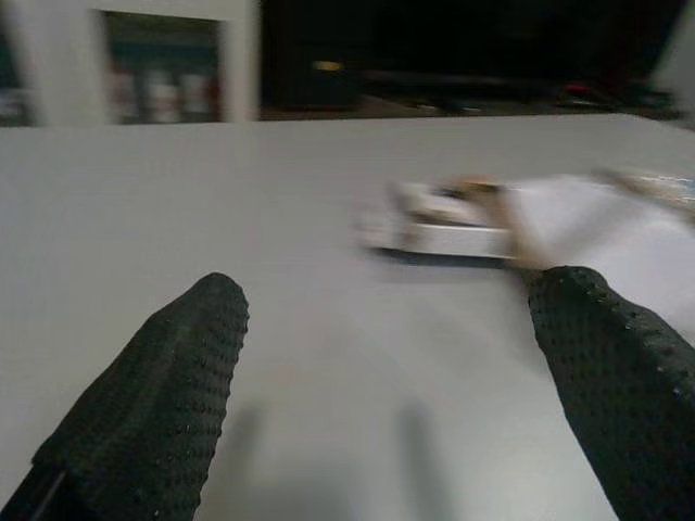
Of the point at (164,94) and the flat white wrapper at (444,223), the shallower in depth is the flat white wrapper at (444,223).
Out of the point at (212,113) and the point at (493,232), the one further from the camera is the point at (212,113).
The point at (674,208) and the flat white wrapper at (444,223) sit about 170 millimetres from each other.
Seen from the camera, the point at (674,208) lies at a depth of 321 millimetres.
